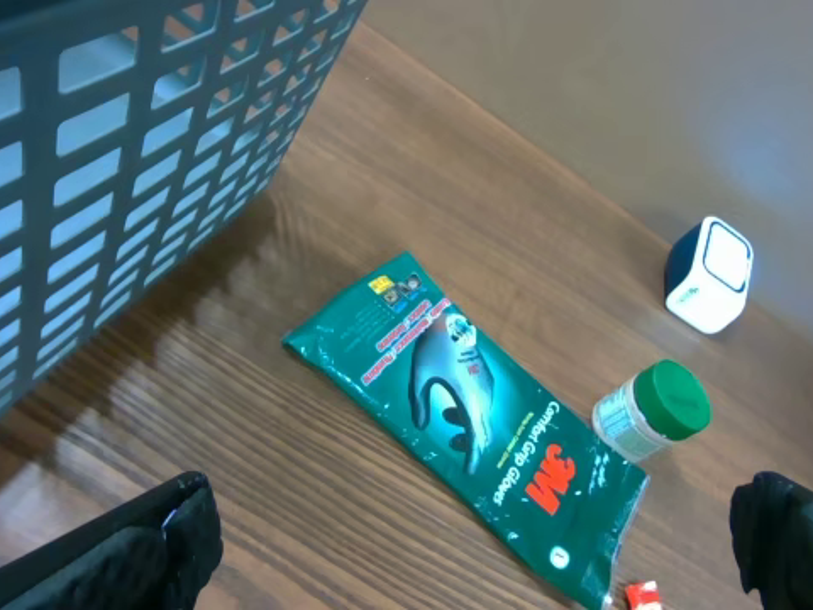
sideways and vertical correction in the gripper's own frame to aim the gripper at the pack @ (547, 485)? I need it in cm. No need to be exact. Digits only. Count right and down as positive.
[5, 24]
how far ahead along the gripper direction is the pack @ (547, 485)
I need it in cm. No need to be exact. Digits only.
25
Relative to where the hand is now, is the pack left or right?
right
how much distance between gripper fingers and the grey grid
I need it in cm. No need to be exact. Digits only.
21
